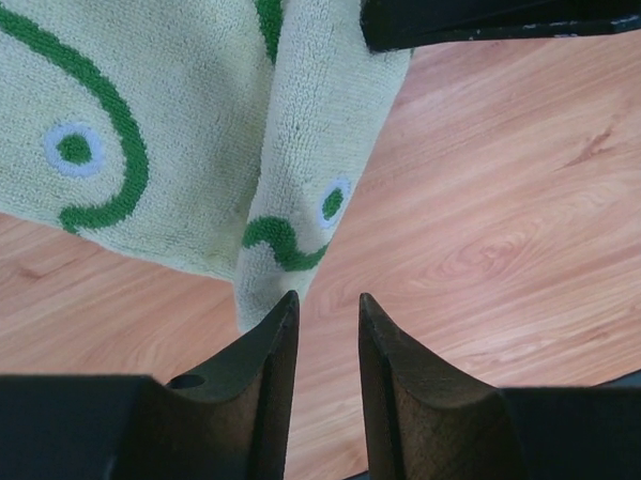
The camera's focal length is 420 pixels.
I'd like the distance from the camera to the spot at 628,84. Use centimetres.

17.4 centimetres from the camera.

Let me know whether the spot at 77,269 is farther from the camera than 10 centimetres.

Yes

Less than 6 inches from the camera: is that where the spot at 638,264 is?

No

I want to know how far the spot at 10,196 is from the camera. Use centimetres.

About 14.6 centimetres from the camera.

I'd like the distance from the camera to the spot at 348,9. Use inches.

4.8 inches from the camera.

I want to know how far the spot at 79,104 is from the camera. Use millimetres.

It's 136 millimetres away.

